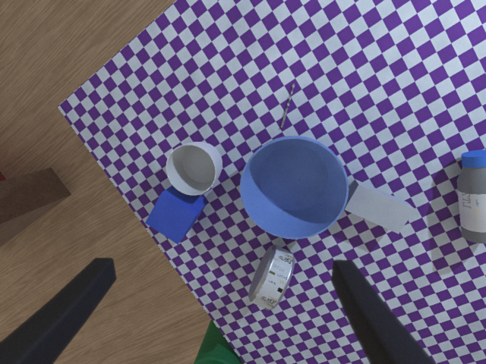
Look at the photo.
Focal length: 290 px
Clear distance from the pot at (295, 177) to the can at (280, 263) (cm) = 2.6
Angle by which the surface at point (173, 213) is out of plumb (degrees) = 90
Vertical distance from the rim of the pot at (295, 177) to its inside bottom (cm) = 5.6
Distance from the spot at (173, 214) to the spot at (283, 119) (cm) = 19.6
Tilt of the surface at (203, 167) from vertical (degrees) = 90
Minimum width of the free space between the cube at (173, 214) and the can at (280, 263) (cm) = 11.3
